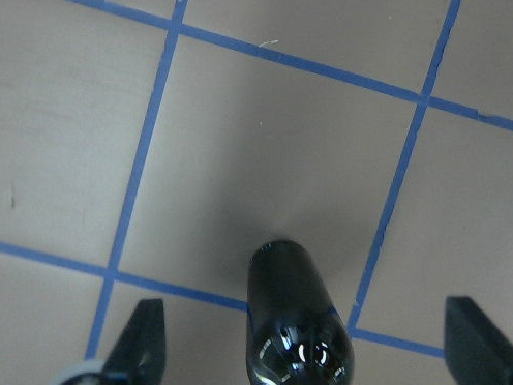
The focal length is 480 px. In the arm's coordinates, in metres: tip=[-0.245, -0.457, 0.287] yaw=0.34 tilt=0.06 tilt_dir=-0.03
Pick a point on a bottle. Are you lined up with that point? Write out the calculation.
Bottle: at (299, 346)
Going straight down, the gripper lands at: (261, 159)
Error right in the image ≈ 0.016 m
Error up in the image ≈ -0.093 m
Image right, in the arm's axes = (cos(yaw), sin(yaw)) = (cos(0.34), sin(0.34)) = (0.943, 0.333)
Image up, in the arm's axes = (-sin(yaw), cos(yaw)) = (-0.333, 0.943)
Move = error right · image right + error up · image up = 0.016 · (0.943, 0.333) + (-0.093) · (-0.333, 0.943) = (0.046, -0.082) m
Goal = tip + move = (-0.245, -0.457) + (0.046, -0.082) = (-0.199, -0.539) m
Distance to move = √(0.046² + (-0.082)²) = 0.094 m
Lined up (within 0.02 m)? 0.094 ≥ 0.02, so no
